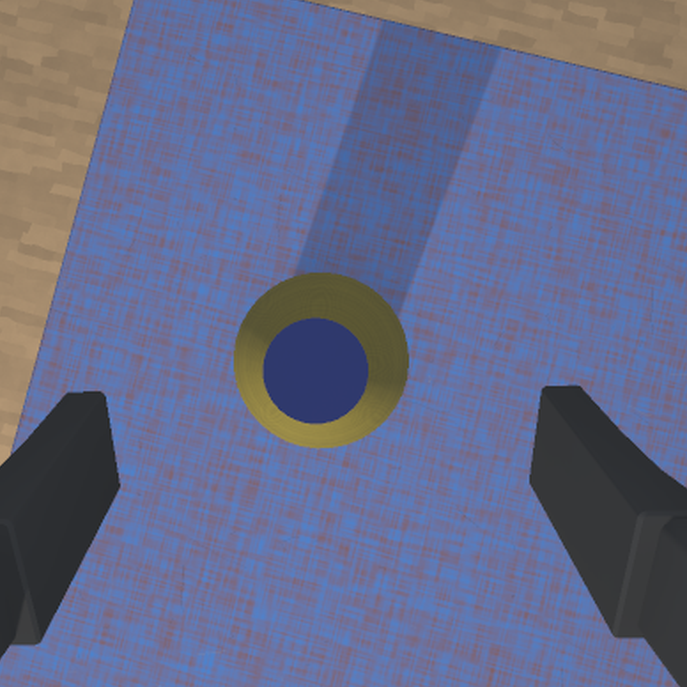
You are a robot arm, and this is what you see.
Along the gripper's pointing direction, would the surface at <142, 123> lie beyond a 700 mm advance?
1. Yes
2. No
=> 2.
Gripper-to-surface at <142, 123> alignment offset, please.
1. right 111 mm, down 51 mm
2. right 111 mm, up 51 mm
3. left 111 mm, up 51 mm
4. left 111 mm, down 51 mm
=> 3.
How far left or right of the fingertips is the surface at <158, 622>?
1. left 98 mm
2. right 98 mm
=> 1.
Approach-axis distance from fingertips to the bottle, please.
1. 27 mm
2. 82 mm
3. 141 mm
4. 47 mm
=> 4.
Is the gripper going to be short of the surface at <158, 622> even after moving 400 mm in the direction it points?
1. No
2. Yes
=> 1.
